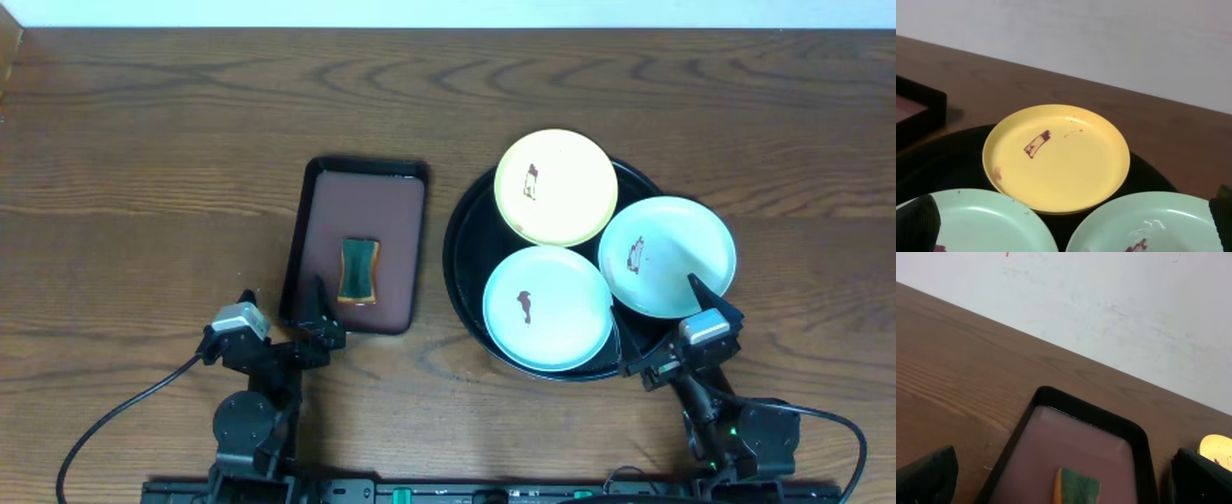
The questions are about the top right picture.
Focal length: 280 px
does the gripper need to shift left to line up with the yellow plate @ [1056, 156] yep
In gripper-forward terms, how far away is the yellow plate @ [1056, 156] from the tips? The yellow plate @ [1056, 156] lies ahead of the gripper tips, along the gripper axis, by 23.8 cm.
